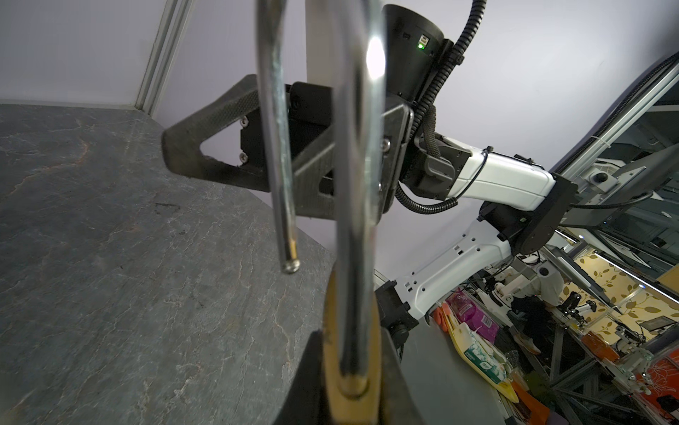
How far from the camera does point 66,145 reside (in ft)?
1.35

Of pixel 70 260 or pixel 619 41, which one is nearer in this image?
pixel 70 260

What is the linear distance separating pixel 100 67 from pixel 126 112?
9.0 centimetres

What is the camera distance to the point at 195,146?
10.0cm

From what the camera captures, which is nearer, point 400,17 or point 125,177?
point 400,17

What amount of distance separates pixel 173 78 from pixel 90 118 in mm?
233

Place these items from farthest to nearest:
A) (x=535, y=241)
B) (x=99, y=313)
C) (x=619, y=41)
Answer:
(x=619, y=41) > (x=535, y=241) > (x=99, y=313)

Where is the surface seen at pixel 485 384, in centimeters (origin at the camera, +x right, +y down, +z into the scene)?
(39.8, 46.1, 67.2)

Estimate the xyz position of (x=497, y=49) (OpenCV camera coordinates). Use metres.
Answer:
(0.373, -0.362, 0.579)

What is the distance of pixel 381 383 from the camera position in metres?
0.05

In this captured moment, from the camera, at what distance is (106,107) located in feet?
1.83

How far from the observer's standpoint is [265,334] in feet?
1.26

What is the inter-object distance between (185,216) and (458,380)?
734 millimetres

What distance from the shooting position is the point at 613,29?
0.54 metres

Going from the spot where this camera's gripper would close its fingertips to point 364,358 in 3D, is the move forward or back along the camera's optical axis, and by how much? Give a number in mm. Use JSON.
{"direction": "back", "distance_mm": 44}

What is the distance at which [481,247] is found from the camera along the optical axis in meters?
0.39

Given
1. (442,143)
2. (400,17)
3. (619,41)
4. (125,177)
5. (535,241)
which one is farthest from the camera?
(619,41)

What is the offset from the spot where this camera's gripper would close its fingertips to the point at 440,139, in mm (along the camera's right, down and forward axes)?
(106, -123, 168)

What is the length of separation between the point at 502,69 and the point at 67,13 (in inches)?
36.02

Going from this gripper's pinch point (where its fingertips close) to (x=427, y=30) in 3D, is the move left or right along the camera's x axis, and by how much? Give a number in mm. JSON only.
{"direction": "right", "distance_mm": 64}

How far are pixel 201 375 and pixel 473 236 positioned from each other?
440 millimetres

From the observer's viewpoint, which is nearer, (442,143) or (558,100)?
(442,143)

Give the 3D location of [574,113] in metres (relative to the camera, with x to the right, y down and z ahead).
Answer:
(0.581, -0.226, 0.601)

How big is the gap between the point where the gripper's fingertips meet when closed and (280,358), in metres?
0.34

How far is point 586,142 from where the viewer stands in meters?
0.60

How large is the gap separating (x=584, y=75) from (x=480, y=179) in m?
0.57

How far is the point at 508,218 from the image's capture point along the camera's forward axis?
387 millimetres
